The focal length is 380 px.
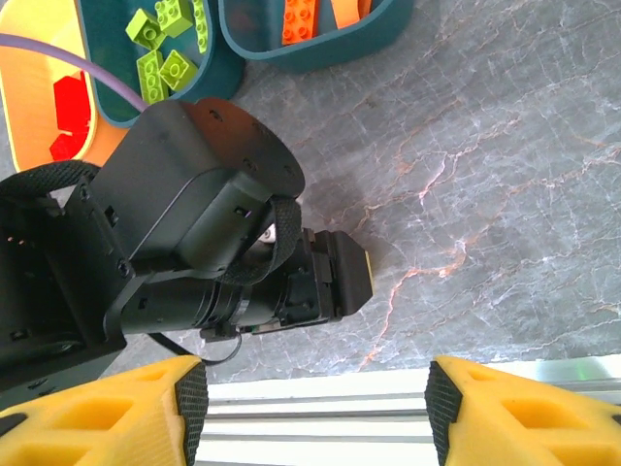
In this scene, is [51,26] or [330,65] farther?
[51,26]

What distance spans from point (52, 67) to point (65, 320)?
0.550 meters

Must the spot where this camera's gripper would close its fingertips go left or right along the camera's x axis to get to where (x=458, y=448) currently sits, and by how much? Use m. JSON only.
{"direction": "right", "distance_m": 0.028}

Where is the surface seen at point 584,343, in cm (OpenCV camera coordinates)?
(18.9, 7.9, 26.2)

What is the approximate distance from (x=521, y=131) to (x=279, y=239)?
21.6cm

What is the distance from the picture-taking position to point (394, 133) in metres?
0.321

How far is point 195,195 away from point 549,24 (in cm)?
28.8

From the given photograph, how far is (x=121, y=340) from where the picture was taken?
0.148m

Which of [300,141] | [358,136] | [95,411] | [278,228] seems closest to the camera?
[95,411]

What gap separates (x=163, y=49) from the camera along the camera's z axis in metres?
0.438

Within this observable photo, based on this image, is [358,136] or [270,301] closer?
[270,301]

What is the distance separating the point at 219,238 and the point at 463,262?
21.2 centimetres

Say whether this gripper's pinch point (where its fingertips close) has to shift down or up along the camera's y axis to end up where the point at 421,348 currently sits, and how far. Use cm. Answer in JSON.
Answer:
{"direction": "down", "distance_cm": 6.2}

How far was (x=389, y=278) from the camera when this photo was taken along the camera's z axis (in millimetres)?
323

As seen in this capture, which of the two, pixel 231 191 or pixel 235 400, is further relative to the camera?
pixel 235 400

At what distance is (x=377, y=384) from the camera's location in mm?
328

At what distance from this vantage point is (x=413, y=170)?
1.031 ft

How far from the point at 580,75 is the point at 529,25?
53mm

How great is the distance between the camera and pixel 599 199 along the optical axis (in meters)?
0.259

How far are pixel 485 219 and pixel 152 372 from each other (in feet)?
0.888

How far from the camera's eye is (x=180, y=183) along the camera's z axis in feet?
0.414

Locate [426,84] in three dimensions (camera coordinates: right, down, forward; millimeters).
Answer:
(92, -119, 309)

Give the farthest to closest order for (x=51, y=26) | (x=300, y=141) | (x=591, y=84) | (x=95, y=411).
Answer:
(x=51, y=26) → (x=300, y=141) → (x=591, y=84) → (x=95, y=411)

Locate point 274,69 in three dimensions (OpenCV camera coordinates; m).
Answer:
(-0.040, -0.159, 0.374)

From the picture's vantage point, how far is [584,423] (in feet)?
0.200

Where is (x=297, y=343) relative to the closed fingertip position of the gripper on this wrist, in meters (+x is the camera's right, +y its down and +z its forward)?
(-0.017, 0.073, 0.270)

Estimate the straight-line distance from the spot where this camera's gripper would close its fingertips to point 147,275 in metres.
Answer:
0.081
